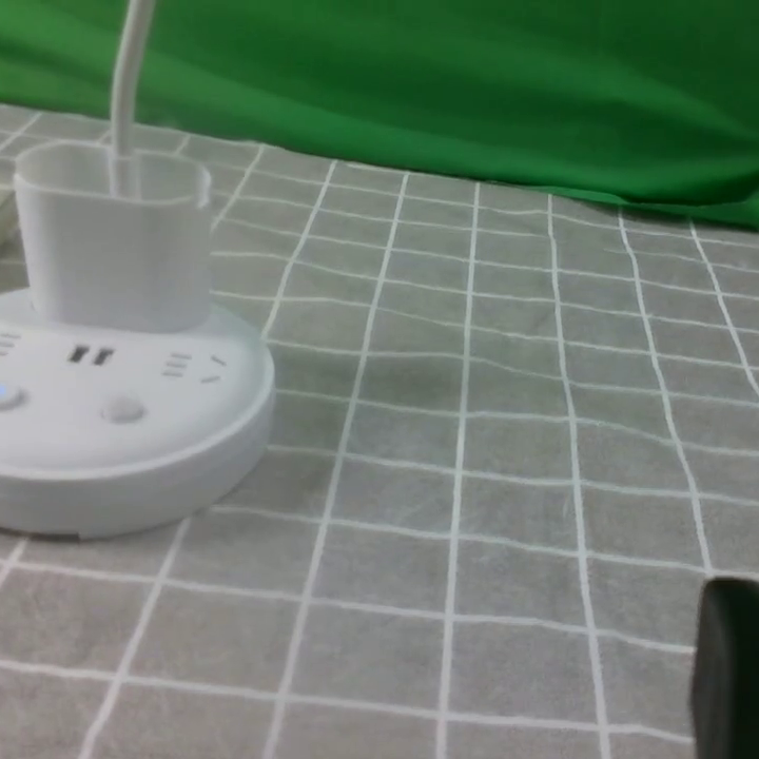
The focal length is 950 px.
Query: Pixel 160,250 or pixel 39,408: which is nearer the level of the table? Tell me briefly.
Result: Pixel 39,408 is lower.
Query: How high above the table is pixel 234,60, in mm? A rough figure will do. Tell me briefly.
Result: Its height is 43mm.
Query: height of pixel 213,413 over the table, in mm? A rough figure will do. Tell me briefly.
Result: It's 28mm up.
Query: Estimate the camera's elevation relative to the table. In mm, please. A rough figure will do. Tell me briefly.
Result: It's 241mm up.
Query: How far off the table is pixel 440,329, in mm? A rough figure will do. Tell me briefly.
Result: It's 0mm up.
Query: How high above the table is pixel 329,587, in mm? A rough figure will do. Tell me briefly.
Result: Its height is 0mm.
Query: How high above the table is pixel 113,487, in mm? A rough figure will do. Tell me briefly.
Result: Its height is 20mm.
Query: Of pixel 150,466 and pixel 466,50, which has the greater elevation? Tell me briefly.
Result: Pixel 466,50 is higher.
